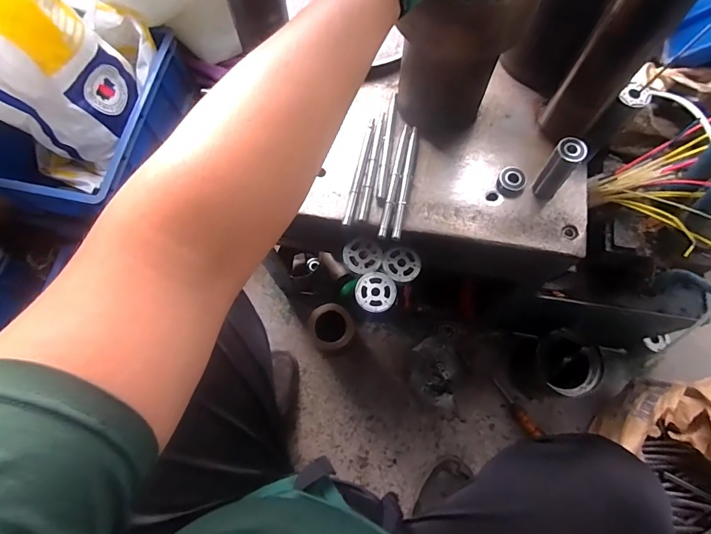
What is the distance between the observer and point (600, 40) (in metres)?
0.436

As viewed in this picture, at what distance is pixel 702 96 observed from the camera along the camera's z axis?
60.1cm

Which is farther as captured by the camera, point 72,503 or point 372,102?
point 372,102

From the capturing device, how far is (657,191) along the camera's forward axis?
0.596m

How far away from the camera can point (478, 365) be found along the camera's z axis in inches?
34.28

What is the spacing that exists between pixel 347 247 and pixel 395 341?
427 millimetres

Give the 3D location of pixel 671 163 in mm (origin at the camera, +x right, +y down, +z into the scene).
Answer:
(431, -141, 566)

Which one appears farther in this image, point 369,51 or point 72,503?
point 369,51

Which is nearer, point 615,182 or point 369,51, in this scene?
point 369,51

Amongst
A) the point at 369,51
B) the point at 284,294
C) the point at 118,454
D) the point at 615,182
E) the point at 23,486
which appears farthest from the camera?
the point at 284,294

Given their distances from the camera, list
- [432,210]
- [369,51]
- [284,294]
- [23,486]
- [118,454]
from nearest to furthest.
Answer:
1. [23,486]
2. [118,454]
3. [369,51]
4. [432,210]
5. [284,294]

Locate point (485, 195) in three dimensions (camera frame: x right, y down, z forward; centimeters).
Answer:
(16.9, -9.3, 54.1)

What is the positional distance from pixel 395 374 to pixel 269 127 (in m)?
0.706

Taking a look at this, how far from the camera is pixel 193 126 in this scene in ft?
0.830

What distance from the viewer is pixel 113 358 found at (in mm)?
201

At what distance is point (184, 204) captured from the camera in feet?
0.731

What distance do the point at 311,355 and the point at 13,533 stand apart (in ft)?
2.455

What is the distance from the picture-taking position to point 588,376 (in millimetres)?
739

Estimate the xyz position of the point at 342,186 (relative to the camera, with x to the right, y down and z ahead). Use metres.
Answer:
(-0.017, -0.105, 0.543)

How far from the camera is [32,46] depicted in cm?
62.6

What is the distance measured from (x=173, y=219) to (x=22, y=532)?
14.8 cm

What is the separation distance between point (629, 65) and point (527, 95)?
150 mm

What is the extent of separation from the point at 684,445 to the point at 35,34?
4.090 ft
